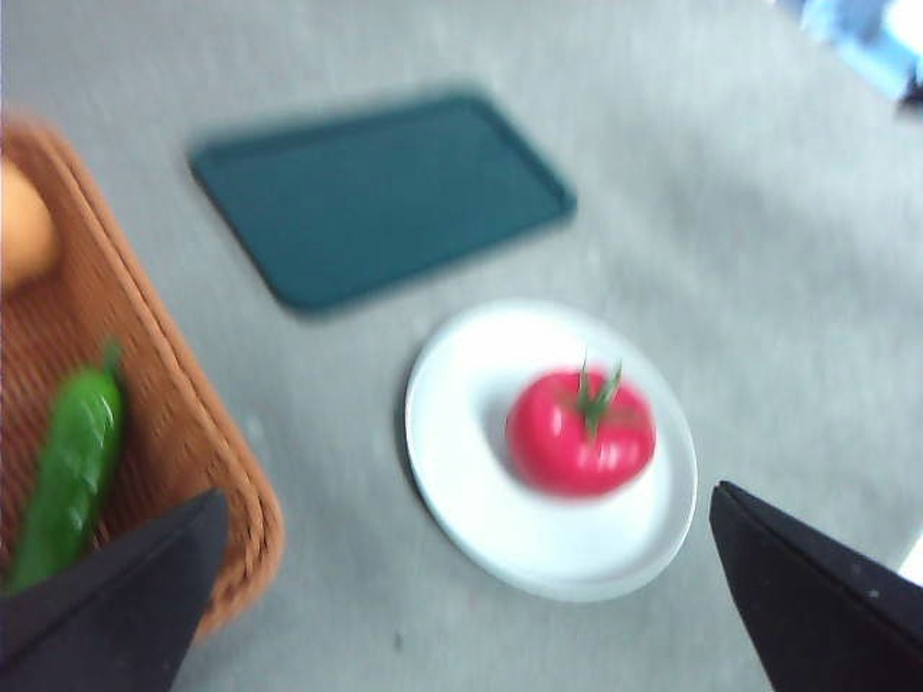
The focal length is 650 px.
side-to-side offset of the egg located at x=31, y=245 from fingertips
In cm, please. 23.5 cm to the left
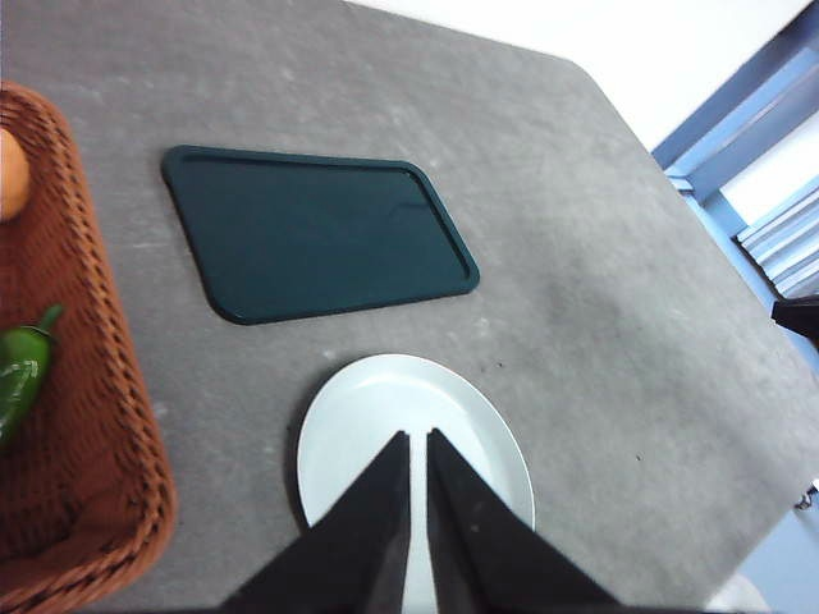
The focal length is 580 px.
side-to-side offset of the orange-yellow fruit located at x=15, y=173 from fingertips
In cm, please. 22.9 cm to the left
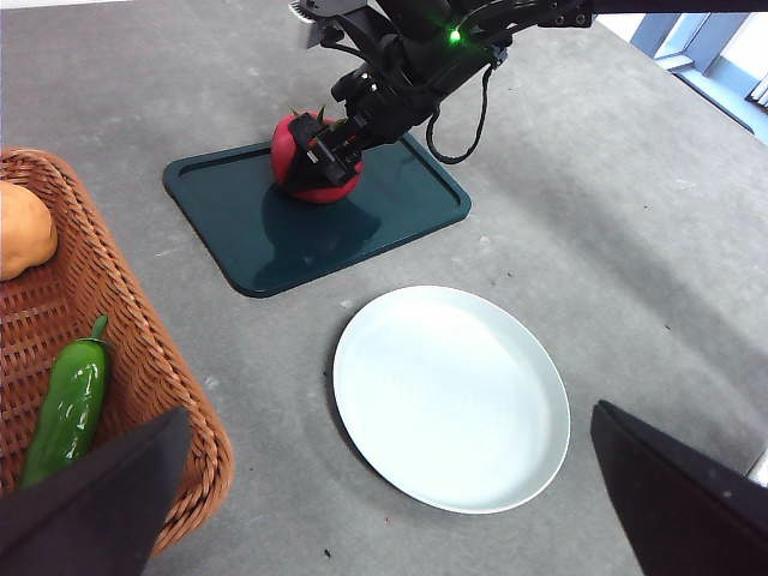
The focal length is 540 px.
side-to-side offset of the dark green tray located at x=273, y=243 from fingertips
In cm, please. 10.6 cm to the left
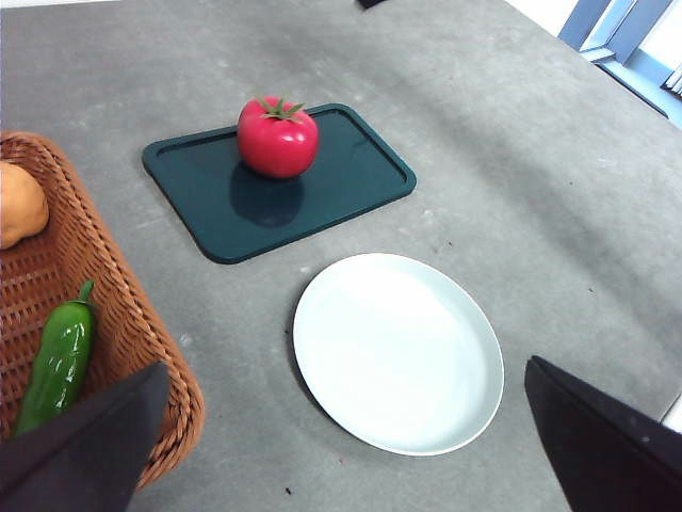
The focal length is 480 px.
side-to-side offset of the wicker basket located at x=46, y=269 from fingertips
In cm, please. 23.9 cm to the left
